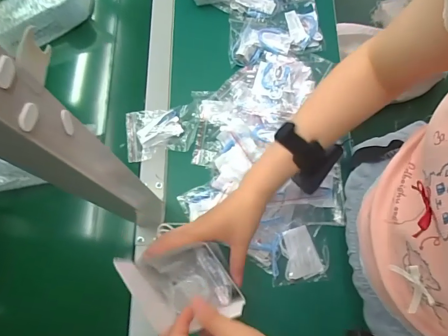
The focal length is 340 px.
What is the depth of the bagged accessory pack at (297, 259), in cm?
49.3
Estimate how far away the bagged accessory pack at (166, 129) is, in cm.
56.0
